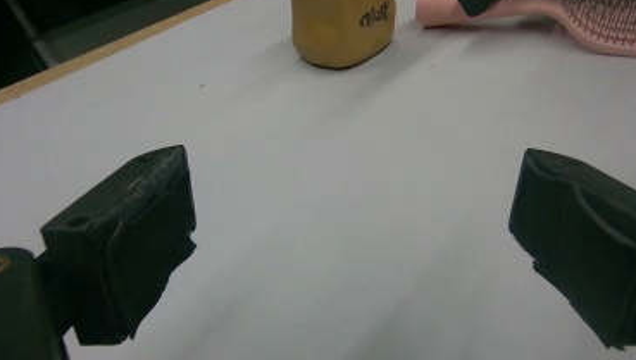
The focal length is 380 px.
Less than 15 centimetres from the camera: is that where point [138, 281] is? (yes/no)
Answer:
yes
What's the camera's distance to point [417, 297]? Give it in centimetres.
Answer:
The camera is 14.4 centimetres from point [417, 297].
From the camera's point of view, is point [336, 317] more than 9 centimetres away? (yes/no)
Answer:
yes
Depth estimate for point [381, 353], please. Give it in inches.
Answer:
Estimated at 5.1 inches.
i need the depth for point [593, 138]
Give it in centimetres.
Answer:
Looks like 19.4 centimetres.
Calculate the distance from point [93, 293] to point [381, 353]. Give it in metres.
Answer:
Somewhere around 0.098 metres.
